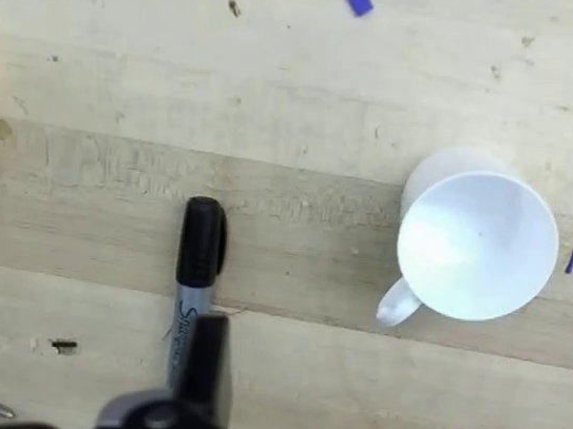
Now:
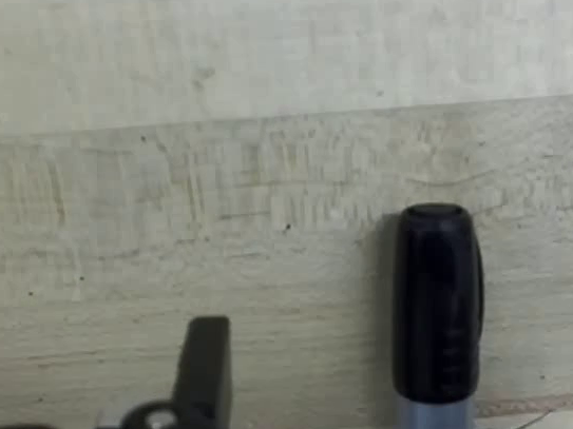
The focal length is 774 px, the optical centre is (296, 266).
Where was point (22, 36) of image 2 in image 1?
[46, 81]
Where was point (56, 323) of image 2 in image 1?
[34, 208]
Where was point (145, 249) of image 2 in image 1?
[80, 185]
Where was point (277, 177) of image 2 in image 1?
[144, 168]
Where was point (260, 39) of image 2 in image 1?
[146, 107]
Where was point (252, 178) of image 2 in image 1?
[133, 166]
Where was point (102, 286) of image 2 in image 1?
[58, 197]
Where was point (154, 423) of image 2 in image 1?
on the gripper
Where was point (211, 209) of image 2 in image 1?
[112, 175]
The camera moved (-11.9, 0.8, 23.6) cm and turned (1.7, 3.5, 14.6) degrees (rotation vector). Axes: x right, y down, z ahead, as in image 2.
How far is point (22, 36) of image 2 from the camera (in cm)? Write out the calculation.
Match in image 1: (46, 81)
Lens distortion: small
With the camera's turn undone = (46, 81) rotated by (-1.7, -3.5, -14.6) degrees = (-42, 177)
Disparity in y = 177 - 36 = 141 px
Pixels from centre = 177 - 266 = -89 px
Depth = (focal length * move down - pixels from centre * move ahead) / disparity = (774 * 0.8 - (-89) * 23.6) / 141 = (619.2 - (-2100.4)) / 141 = 2719.6 / 141 = 19.3 cm
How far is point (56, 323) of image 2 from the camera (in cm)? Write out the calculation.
Match in image 1: (34, 208)
Lens distortion: small
With the camera's turn undone = (34, 208) rotated by (-1.7, -3.5, -14.6) degrees = (-23, 305)
Disparity in x = -23 - 56 = -79 px
Pixels from centre = -23 - 296 = -319 px
Depth = (focal length * move right - pixels from centre * move ahead) / disparity = (774 * (-11.9) - (-319) * 23.6) / (-79) = (-9210.6 - (-7528.4)) / (-79) = -1682.2 / (-79) = 21.3 cm
